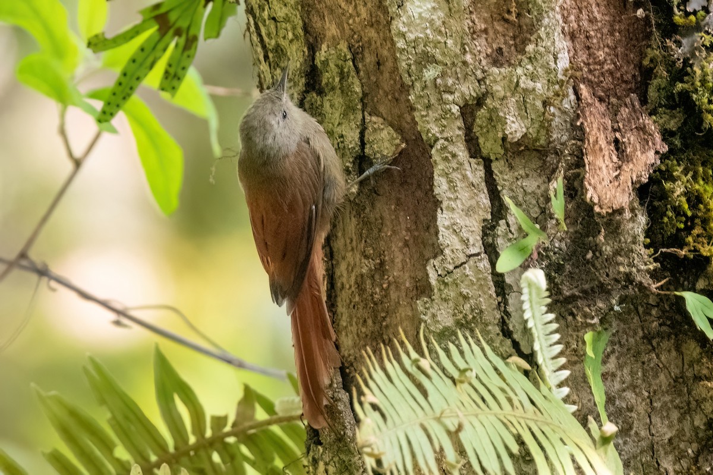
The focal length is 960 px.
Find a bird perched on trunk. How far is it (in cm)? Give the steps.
Location: (295, 225)
Edges: (286, 68), (320, 427)
Size in the image = sqrt((320 - 286)**2 + (427 - 68)**2) = 361 px
True size ~ 16.6 cm
Depth = focal length * true size / size in the image = 960 * 16.6 / 361 = 44.1 cm
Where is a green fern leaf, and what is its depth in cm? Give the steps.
Location: (188, 446)
Edges: (0, 453), (303, 438)
Size in the image = sqrt((303 - 0)**2 + (453 - 438)**2) = 303 px
True size ~ 12.8 cm
Depth = focal length * true size / size in the image = 960 * 12.8 / 303 = 40.6 cm
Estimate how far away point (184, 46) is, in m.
0.395
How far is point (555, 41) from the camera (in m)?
0.334
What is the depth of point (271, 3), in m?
0.381
